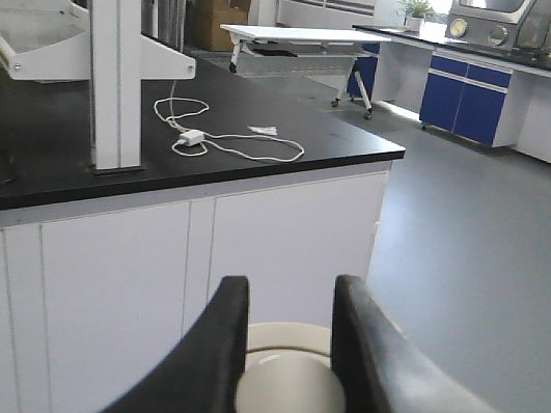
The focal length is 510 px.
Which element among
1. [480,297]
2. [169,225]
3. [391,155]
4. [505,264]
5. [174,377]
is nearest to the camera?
[174,377]

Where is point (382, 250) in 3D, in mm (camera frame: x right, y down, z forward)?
(523, 216, 2501)

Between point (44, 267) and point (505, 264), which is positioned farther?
point (505, 264)

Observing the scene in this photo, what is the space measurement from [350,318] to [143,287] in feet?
3.48

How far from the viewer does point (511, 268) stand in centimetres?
245.8

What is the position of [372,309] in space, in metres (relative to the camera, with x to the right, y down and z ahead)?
(0.019, 0.020, 0.099)

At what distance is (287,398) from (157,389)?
0.86 inches

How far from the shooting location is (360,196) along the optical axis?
53.16 inches

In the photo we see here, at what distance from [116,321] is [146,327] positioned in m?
0.08

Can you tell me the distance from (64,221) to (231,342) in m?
0.94

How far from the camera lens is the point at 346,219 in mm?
1359

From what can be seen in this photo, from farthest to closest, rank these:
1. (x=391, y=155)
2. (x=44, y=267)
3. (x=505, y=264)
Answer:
1. (x=505, y=264)
2. (x=391, y=155)
3. (x=44, y=267)

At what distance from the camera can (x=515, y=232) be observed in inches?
111.43

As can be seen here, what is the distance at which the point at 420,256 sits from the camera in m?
2.48

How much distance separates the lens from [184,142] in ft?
3.88

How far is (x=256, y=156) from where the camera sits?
1.18m

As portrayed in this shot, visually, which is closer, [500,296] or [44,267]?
[44,267]

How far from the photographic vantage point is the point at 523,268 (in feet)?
8.10

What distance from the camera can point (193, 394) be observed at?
0.07m

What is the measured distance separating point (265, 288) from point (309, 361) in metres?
1.23

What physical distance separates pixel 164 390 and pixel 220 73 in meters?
2.08

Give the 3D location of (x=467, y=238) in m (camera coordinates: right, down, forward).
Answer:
(1.022, 0.168, 2.719)

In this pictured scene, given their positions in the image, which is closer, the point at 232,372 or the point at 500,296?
the point at 232,372
